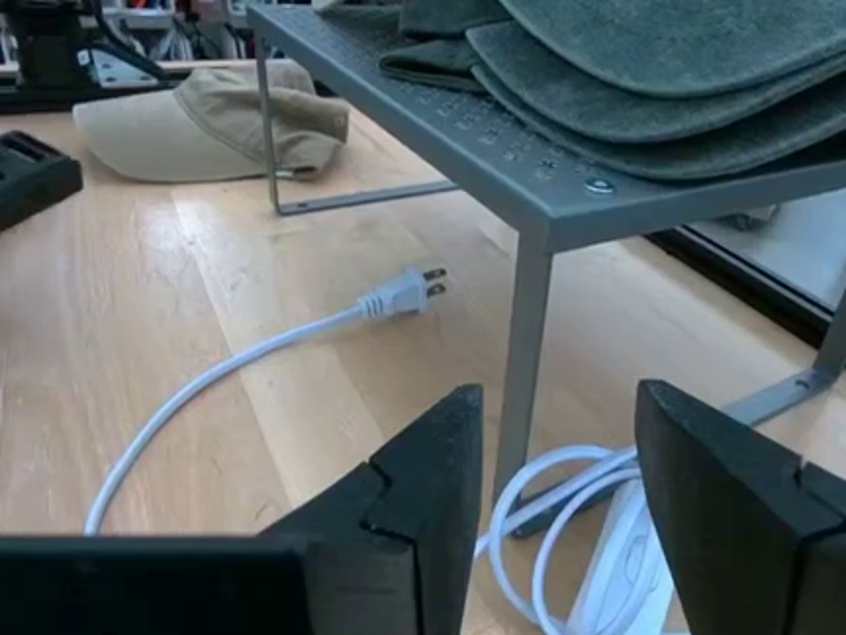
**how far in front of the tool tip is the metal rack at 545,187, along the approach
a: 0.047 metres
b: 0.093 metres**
b

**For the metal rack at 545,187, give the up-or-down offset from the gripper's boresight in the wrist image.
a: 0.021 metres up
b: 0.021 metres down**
a

